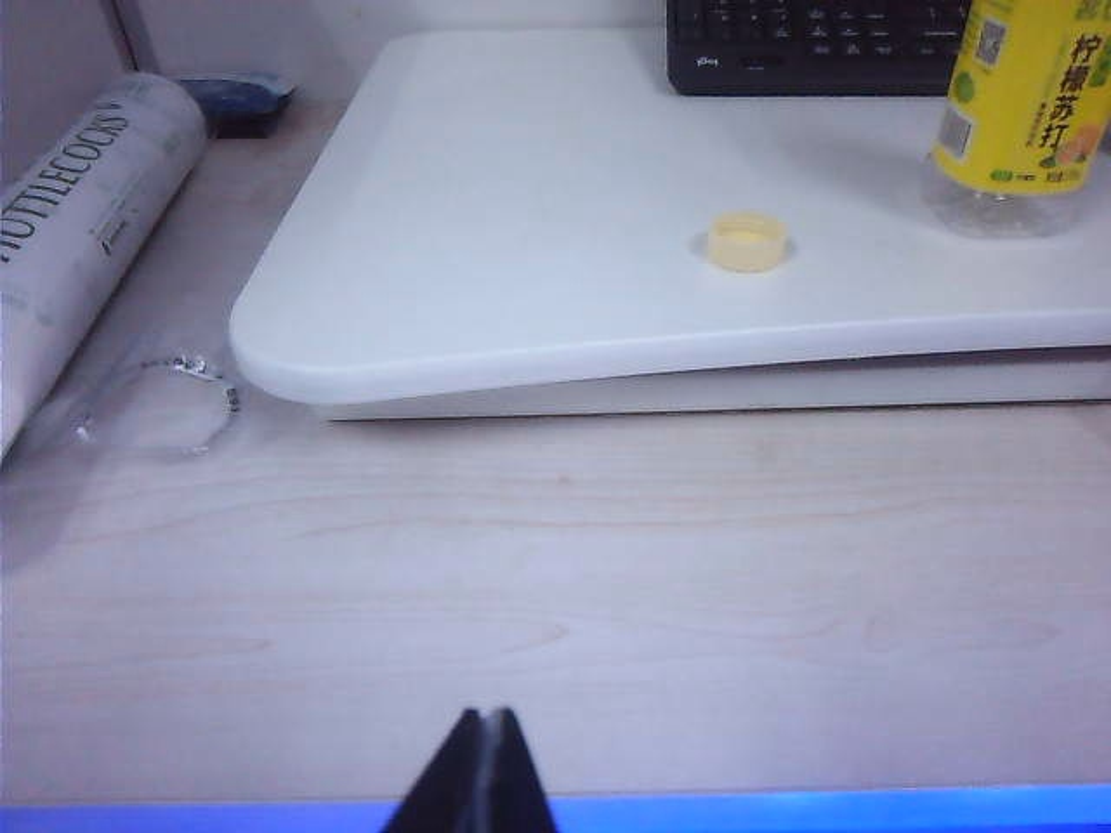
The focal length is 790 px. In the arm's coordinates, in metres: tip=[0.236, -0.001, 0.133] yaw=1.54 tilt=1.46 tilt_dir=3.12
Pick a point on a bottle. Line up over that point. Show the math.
Bottle: pixel (1028, 108)
Going straight down, the gripper lands: below the image
Offset right in the image ≈ 0.188 m
Offset up in the image ≈ 0.280 m
Image right, in the arm's axes = (cos(yaw), sin(yaw)) = (cos(1.54), sin(1.54)) = (0.031, 1.000)
Image up, in the arm's axes = (-sin(yaw), cos(yaw)) = (-1.000, 0.031)
Move = offset right × image right + offset up × image up = 0.188 × (0.031, 1.000) + 0.280 × (-1.000, 0.031) = (-0.274, 0.197) m
New position = tip + move = (0.236, -0.001) + (-0.274, 0.197) = (-0.038, 0.196) m
Distance to move = √((-0.274)² + 0.197²) = 0.337 m
Lined up already (within 0.02 m)? 0.337 ≥ 0.02, so no
